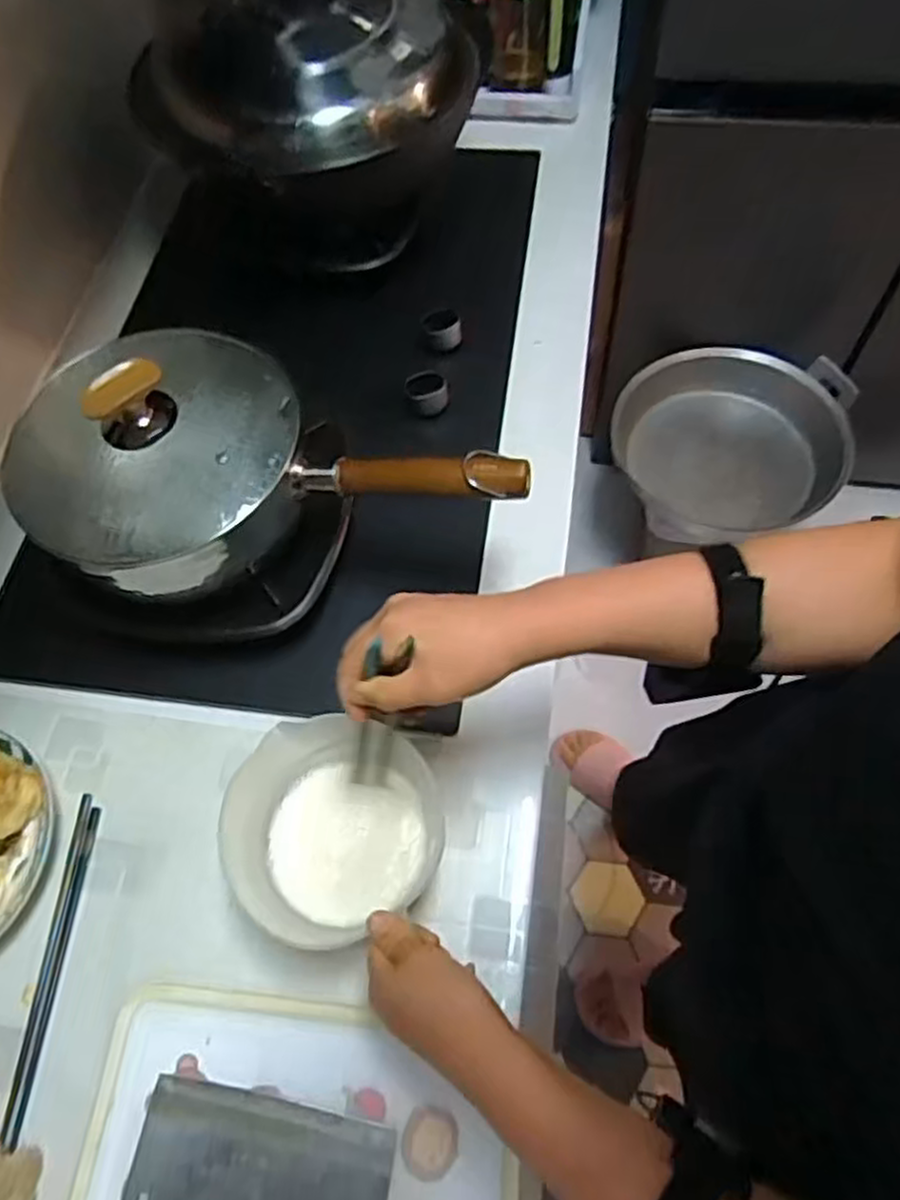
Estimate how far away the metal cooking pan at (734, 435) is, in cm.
130.5
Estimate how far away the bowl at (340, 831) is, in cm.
55.1
